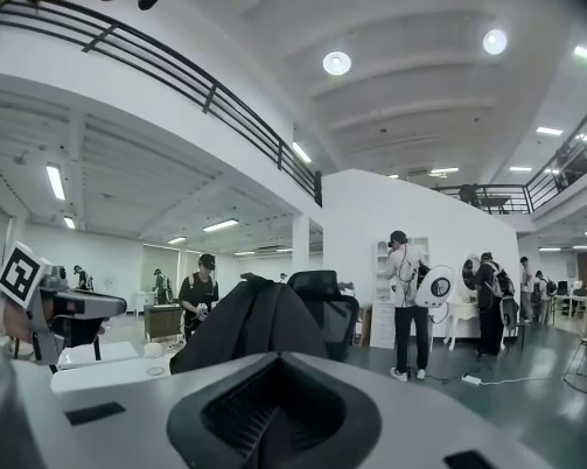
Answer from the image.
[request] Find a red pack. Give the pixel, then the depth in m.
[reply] Not visible
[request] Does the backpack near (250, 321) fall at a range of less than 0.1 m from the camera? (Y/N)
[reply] N
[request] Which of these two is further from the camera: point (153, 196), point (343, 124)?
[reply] point (343, 124)
